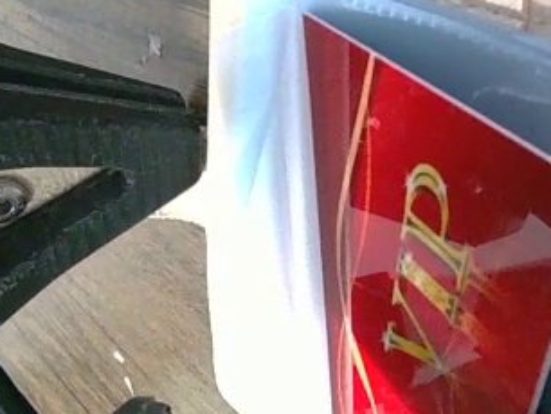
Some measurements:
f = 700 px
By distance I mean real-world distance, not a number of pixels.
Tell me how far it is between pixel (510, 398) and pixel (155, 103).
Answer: 85 millimeters
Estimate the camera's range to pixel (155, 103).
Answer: 135 millimeters
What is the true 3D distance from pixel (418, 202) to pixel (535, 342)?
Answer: 22 millimeters
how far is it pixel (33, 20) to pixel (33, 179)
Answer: 84 millimeters
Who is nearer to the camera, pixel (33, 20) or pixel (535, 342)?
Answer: pixel (535, 342)
